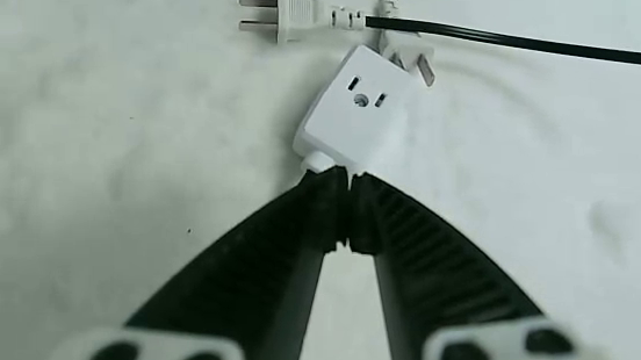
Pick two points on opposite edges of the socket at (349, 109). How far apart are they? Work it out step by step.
True size ~ 3.1 cm
Edges: (323, 91), (385, 133)
Size in pixels = sqrt((385 - 323)**2 + (133 - 91)**2) = 75 px
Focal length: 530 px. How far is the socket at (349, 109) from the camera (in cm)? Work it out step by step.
Distance from the camera = focal length * true size / size in pixels = 530 * 3.1 / 75 = 21.9 cm
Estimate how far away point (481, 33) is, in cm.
26.6
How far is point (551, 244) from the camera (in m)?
0.232
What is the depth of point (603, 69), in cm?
29.2
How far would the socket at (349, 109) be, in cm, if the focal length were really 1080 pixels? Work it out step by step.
Distance from the camera = focal length * true size / size in pixels = 1080 * 3.1 / 75 = 44.6 cm
